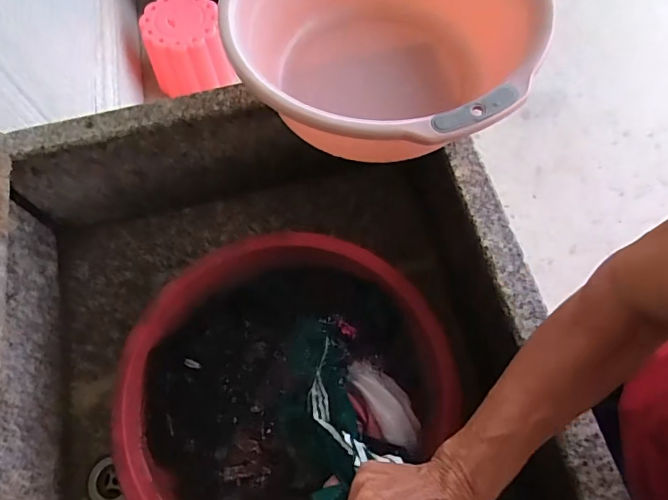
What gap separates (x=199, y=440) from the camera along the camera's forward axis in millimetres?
540

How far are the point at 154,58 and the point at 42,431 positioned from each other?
106.1cm

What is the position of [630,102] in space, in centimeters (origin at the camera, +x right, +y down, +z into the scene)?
(93.1, -46.6, 154.0)

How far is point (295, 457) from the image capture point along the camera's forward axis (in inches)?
20.82

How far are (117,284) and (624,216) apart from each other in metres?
1.327

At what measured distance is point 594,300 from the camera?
34.0 centimetres

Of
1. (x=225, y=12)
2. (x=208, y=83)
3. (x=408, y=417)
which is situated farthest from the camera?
(x=208, y=83)

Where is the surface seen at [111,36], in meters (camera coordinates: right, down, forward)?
(-0.557, -0.536, 1.172)

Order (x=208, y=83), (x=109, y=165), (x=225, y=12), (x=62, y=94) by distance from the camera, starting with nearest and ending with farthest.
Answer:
1. (x=225, y=12)
2. (x=109, y=165)
3. (x=62, y=94)
4. (x=208, y=83)

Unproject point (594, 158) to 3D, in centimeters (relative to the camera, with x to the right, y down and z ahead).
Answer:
(77.2, -27.5, 145.6)

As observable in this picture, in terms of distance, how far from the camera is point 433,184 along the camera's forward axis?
69.3cm

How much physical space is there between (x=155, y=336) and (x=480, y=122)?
423 millimetres

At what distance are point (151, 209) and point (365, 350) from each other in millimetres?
405

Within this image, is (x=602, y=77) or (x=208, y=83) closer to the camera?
(x=208, y=83)

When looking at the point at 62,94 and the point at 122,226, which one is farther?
the point at 62,94

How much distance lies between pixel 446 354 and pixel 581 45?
150.1 centimetres

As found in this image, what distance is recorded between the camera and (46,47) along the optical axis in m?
0.828

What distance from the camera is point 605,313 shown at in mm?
337

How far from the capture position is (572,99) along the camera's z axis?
1522 millimetres

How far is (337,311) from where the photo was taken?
23.23 inches

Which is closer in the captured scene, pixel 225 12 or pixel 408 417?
pixel 225 12

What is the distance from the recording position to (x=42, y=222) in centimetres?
68.3

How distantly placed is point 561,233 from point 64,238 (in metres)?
1.199
